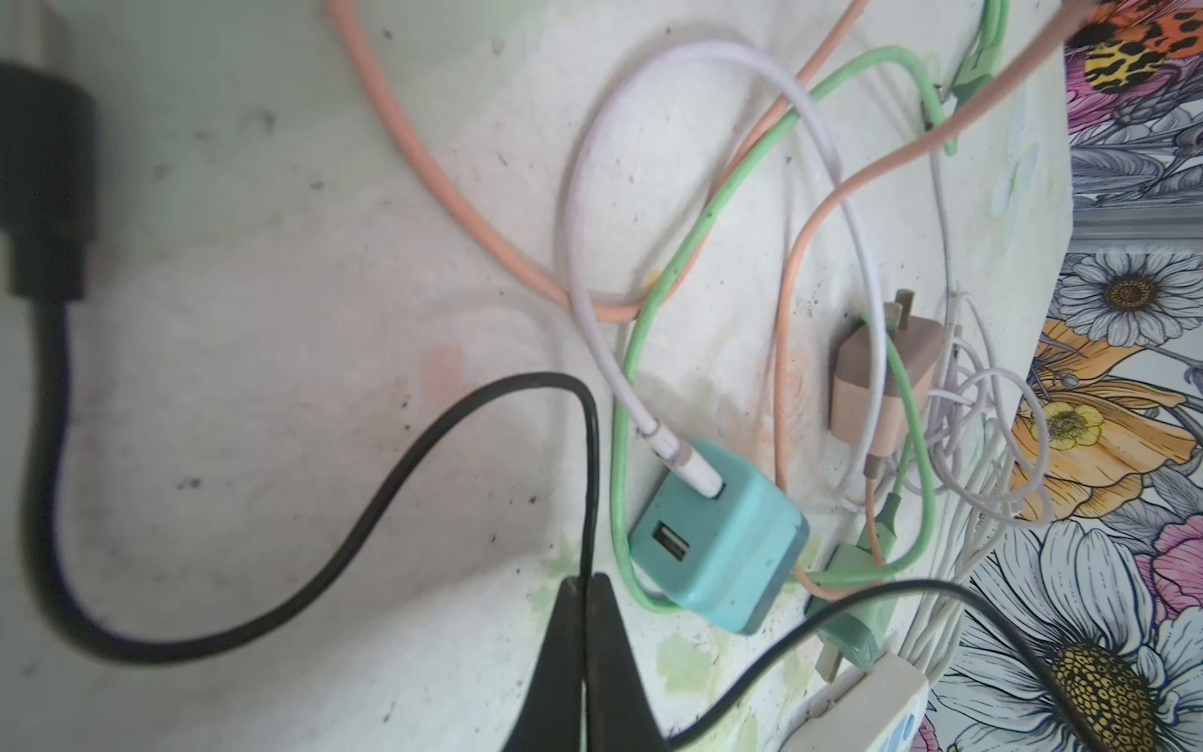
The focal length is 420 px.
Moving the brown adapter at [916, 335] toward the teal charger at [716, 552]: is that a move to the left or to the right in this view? left
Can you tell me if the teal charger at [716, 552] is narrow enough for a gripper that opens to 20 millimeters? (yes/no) no
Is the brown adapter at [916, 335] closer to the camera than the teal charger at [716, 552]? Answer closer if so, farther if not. farther
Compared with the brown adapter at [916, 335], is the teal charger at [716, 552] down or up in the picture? down
